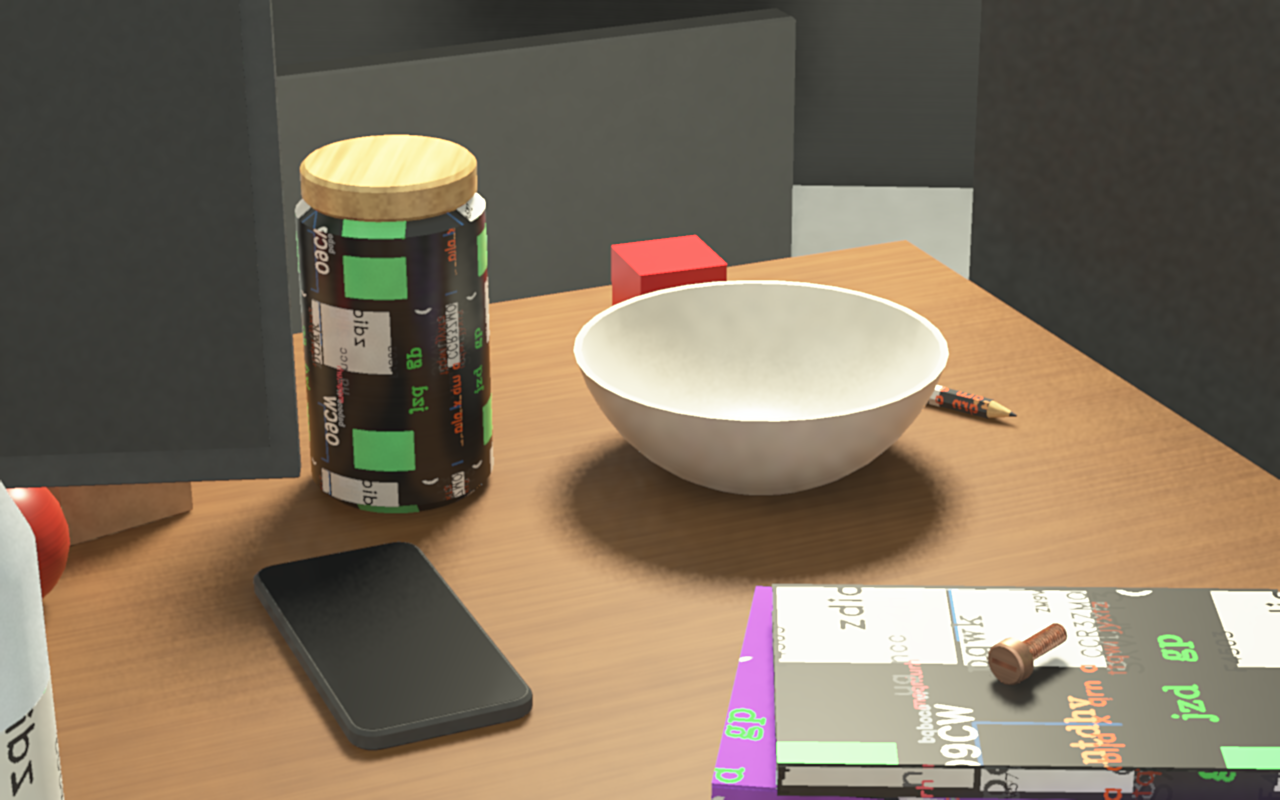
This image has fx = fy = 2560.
From the camera's point of view, is pixel x=846, y=382 or the phone seen at x=390, y=646 farther away?
A: pixel x=846, y=382
B: the phone seen at x=390, y=646
A
How far away from the viewer does the bolt seen at x=1022, y=654 sit?
A: 1746 millimetres
B: 863 millimetres
B
Distance from pixel x=383, y=157 to the jar seen at x=395, y=322?
A: 25 millimetres
B: 42 millimetres
C: 70 millimetres
C
Please tell me whether pixel x=541, y=719 or pixel x=170, y=37 is farther from the camera.
A: pixel x=170, y=37
B: pixel x=541, y=719
B
Seen from the camera, which is farther off, pixel x=959, y=241 or the bowl seen at x=760, y=376?
A: the bowl seen at x=760, y=376
B: pixel x=959, y=241
B
